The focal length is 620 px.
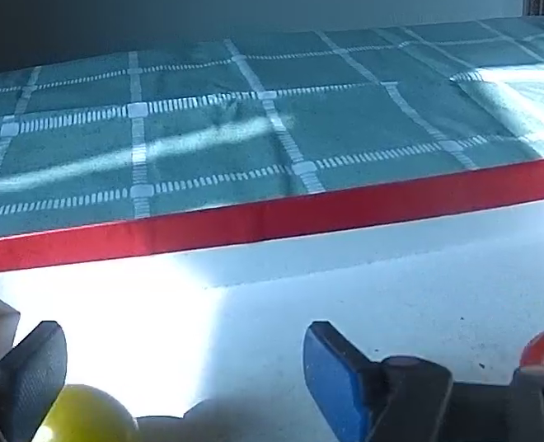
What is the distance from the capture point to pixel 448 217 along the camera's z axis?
10.35 inches

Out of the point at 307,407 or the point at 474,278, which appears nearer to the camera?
the point at 307,407

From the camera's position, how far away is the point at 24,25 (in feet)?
3.504

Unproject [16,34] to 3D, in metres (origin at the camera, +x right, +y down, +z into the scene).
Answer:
(-0.491, -0.362, 1.079)

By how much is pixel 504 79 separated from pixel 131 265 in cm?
34.8

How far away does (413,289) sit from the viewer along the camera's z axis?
24.5 cm

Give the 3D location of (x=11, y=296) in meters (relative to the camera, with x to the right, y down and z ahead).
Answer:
(-0.105, 0.032, 0.232)

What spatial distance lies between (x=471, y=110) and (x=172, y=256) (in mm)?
256

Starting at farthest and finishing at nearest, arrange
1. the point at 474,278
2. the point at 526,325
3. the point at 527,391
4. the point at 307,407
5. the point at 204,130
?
the point at 204,130
the point at 474,278
the point at 526,325
the point at 307,407
the point at 527,391

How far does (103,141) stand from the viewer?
1.250ft

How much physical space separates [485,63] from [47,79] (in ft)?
1.233

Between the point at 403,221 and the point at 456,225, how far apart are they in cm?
2.6

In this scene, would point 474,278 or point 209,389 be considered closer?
point 209,389

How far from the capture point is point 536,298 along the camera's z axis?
23.8cm

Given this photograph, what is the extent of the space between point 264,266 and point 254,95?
0.692ft

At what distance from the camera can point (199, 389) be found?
204 millimetres

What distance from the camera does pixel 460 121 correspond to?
1.275ft

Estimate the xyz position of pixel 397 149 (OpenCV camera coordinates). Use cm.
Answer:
(7.5, -4.1, 35.8)

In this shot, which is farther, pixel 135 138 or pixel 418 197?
pixel 135 138

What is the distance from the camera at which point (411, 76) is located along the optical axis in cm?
46.6

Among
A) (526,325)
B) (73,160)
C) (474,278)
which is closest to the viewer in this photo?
(526,325)

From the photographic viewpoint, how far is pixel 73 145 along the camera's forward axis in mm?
376

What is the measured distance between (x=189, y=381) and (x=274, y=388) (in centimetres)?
2.9
